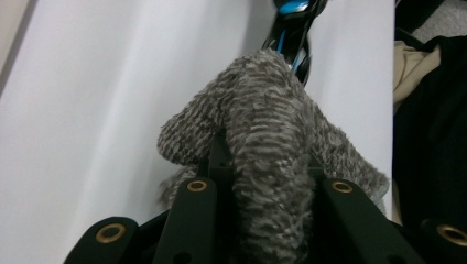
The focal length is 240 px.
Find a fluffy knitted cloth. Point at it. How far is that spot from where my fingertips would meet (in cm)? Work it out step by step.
Where the fingertips would meet: at (253, 147), depth ≈ 11.4 cm
Fluffy knitted cloth: at (264, 136), depth ≈ 7.3 cm
Forward = object depth − fingertip depth = 7.3 − 11.4 = -4.1 cm
Right of the fingertips ≈ 0.0 cm
Down from the fingertips ≈ -0.6 cm
Total distance = √(forward² + right² + down²) = √((-4.1)² + 0.0² + (-0.6)²) = 4.1 cm
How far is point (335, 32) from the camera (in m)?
0.214
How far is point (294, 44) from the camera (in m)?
0.141
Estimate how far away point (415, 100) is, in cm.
29.1
